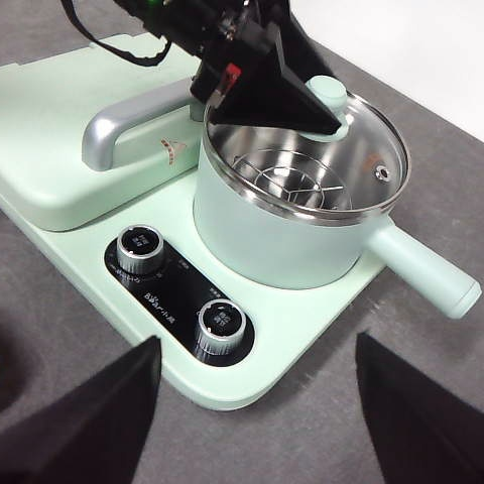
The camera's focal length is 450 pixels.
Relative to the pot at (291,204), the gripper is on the left.
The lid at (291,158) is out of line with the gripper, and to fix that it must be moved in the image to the left.
